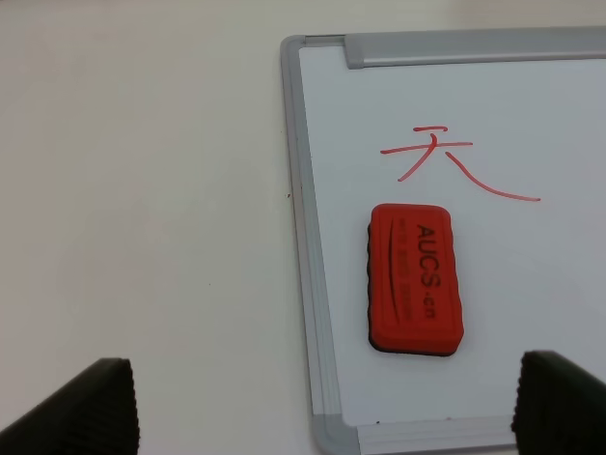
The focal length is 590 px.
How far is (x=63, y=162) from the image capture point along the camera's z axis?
1.590 ft

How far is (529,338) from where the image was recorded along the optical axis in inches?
15.65

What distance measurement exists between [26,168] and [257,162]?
0.186 metres

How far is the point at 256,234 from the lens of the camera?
17.55 inches

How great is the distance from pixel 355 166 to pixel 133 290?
0.204 meters

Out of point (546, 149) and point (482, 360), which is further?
point (546, 149)

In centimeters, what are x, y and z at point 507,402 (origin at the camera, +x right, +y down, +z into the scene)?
(12.7, 10.8, 36.9)

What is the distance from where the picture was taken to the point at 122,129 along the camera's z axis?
51.0cm

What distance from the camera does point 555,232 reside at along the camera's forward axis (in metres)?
0.453

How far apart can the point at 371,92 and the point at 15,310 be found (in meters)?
0.347

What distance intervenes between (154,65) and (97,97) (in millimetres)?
65

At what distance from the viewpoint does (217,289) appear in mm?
415

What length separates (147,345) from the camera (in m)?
0.387

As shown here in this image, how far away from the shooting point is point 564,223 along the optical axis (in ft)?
1.503

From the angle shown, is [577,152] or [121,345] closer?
[121,345]

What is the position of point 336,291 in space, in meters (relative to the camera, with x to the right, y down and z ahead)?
(0.024, 0.045, 0.417)

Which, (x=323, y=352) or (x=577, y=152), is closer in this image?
(x=323, y=352)

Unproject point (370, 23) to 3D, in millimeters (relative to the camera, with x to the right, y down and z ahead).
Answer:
(69, -211, 611)

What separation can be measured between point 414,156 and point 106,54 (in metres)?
0.313

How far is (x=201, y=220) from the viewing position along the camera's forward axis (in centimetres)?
45.2

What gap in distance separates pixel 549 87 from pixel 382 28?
17.4 centimetres
